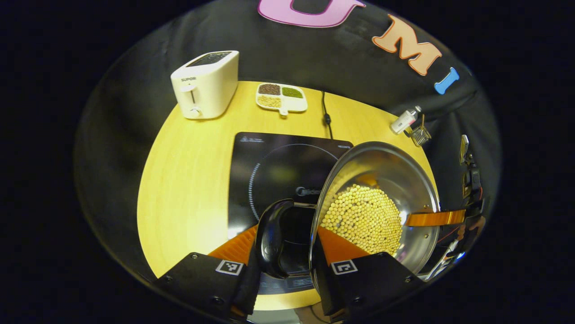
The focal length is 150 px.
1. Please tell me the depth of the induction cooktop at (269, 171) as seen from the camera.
Approximately 25.6cm.
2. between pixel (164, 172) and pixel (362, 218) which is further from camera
Pixel (164, 172).
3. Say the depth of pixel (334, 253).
Approximately 8.4cm.
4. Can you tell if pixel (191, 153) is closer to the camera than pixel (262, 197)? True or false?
False.
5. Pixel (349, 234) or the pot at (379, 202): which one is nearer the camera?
Pixel (349, 234).
